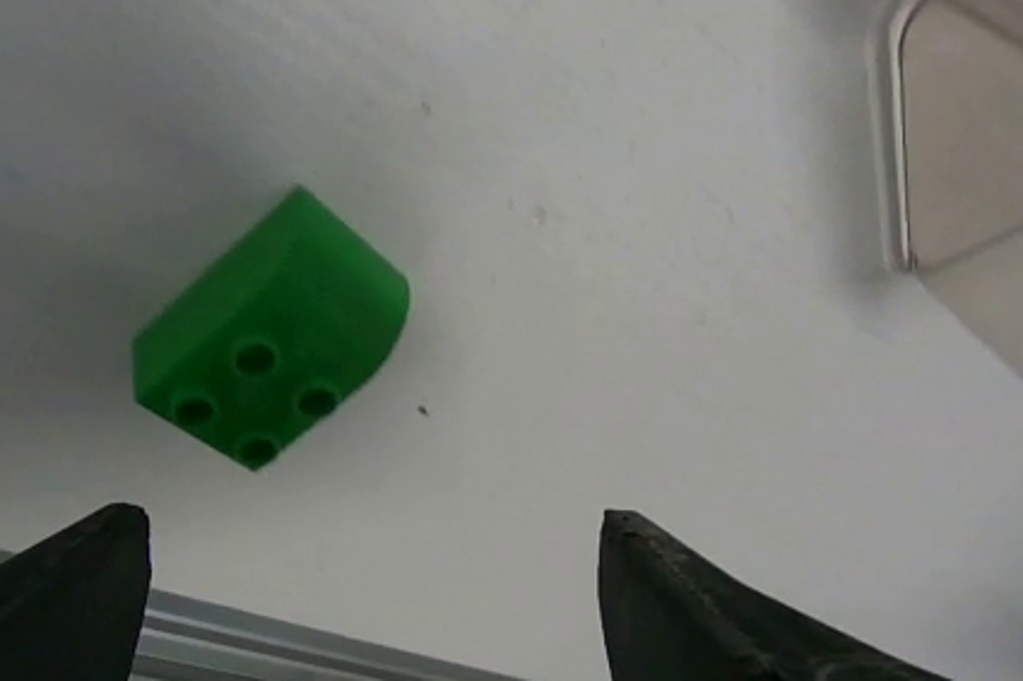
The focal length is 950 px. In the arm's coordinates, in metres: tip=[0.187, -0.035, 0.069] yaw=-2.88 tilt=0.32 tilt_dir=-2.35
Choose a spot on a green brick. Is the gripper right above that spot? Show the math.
Green brick: pixel (273, 330)
Where the gripper would land: (319, 381)
Error right in the picture ≈ -0.007 m
Error up in the picture ≈ 0.011 m
Picture right, in the arm's axes = (cos(yaw), sin(yaw)) = (cos(-2.88), sin(-2.88)) = (-0.966, -0.259)
Picture up, in the arm's axes = (-sin(yaw), cos(yaw)) = (0.259, -0.966)
Move = error right * picture right + error up * picture up = -0.007 * (-0.966, -0.259) + 0.011 * (0.259, -0.966) = (0.010, -0.009) m
New position = tip + move = (0.187, -0.035) + (0.010, -0.009) = (0.197, -0.044) m
Length of the move = sqrt(0.010^2 + (-0.009)^2) = 0.013 m
Lined up (within 0.02 m)? 0.013 < 0.02, so yes
